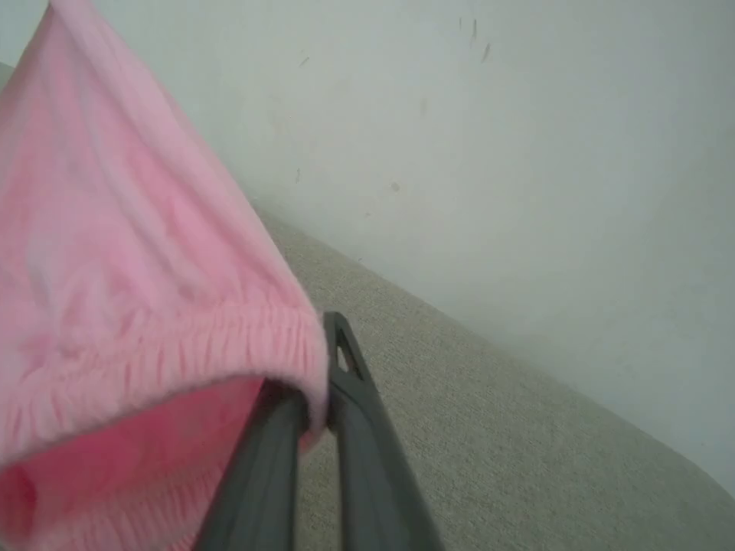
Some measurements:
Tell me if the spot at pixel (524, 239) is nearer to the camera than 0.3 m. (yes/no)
no
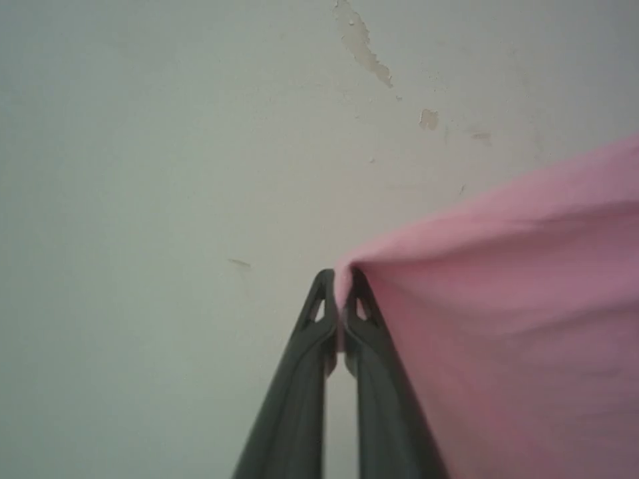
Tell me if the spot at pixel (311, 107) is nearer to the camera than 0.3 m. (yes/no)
yes
